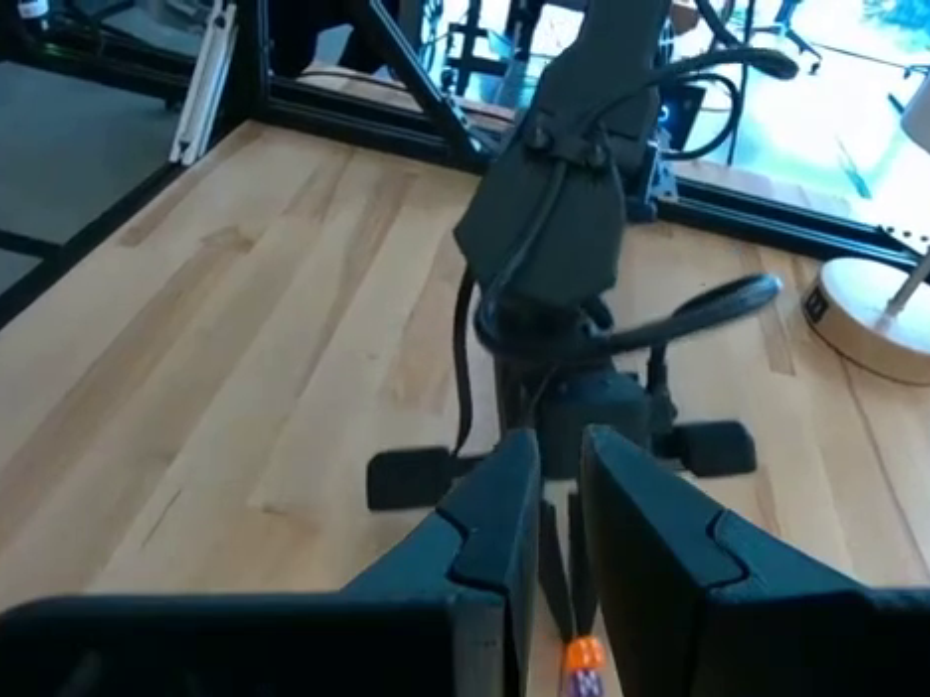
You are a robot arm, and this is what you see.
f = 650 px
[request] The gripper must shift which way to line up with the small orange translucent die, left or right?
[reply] right
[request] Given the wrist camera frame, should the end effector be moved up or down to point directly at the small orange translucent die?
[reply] down
